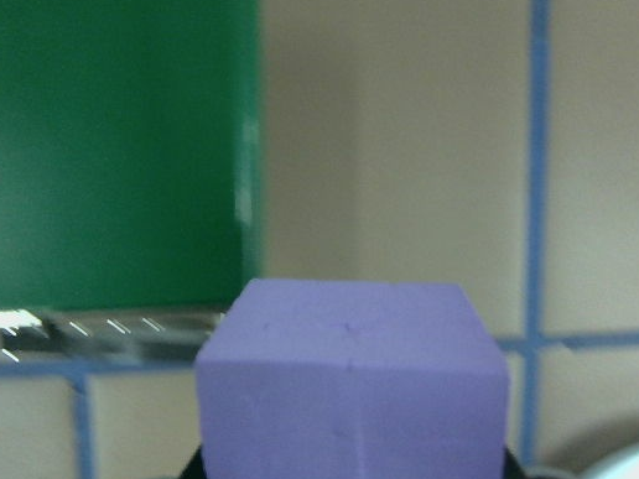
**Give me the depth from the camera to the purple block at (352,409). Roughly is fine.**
I'd say 11 centimetres.

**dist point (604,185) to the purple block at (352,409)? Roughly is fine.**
About 25 centimetres apart.

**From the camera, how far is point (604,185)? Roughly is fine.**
Somewhere near 30 centimetres.

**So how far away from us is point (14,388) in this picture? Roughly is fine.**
30 centimetres or so.

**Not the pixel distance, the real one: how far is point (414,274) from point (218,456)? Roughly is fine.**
The distance is about 20 centimetres.

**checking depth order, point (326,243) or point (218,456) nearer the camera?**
I'd say point (218,456).

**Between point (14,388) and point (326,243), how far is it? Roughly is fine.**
Straight line: 18 centimetres.

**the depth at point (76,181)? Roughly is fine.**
22 centimetres from the camera.

